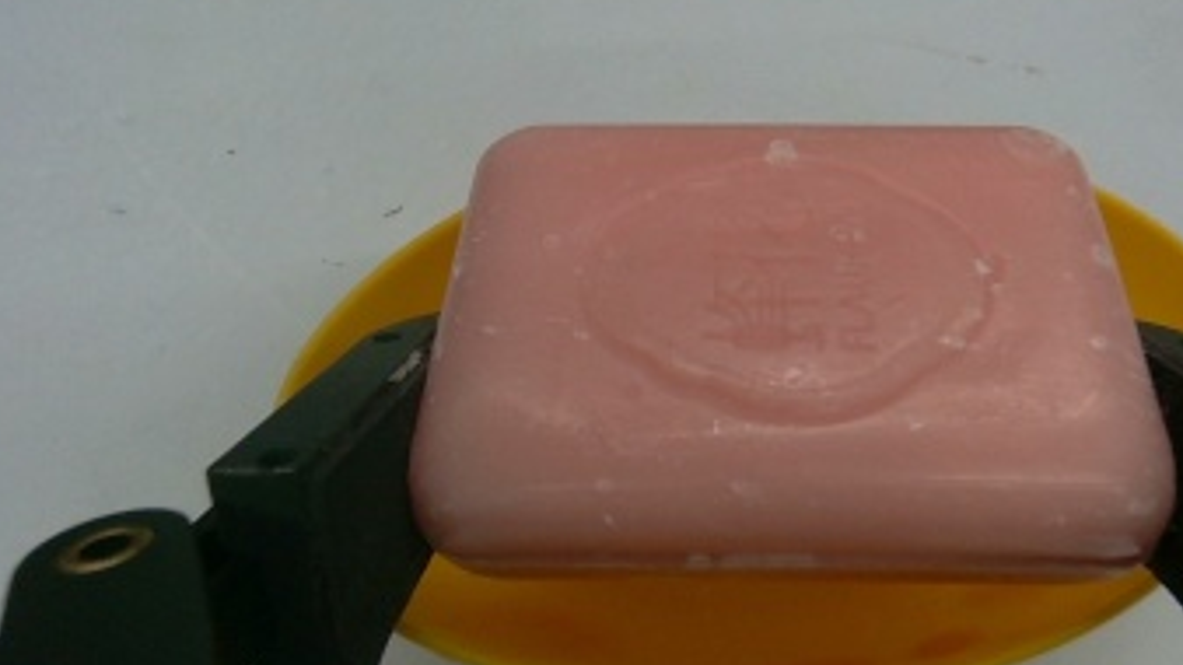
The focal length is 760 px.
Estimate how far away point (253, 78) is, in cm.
18.6
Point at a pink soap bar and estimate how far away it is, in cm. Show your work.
Pixel: (789, 369)
Opposite edges: (435, 351), (1139, 351)
Span in pixels = 1139 - 435 = 704 px
Real span ≈ 7.1 cm
Distance = focal length * real span / span in pixels = 760 * 7.1 / 704 = 7.7 cm
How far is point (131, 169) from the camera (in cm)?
17.4
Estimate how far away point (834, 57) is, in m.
0.192
